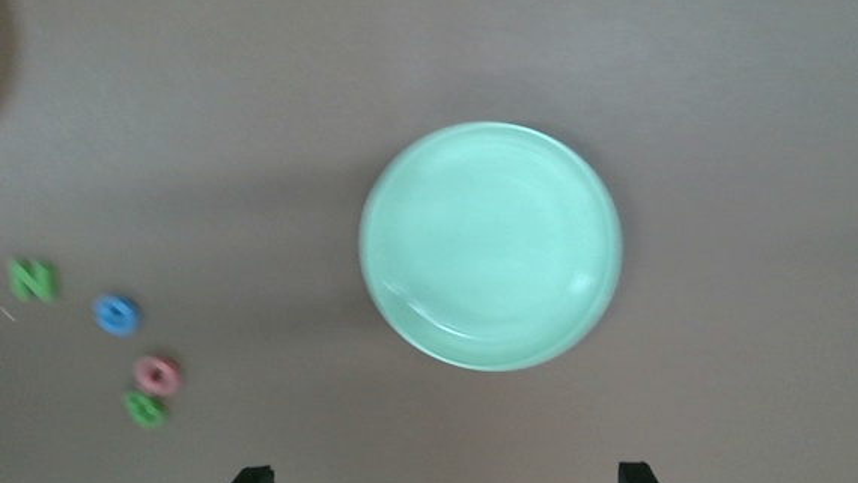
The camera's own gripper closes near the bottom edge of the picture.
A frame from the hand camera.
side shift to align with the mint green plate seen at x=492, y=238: Right: 20 millimetres
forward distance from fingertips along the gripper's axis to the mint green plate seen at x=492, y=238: 317 millimetres
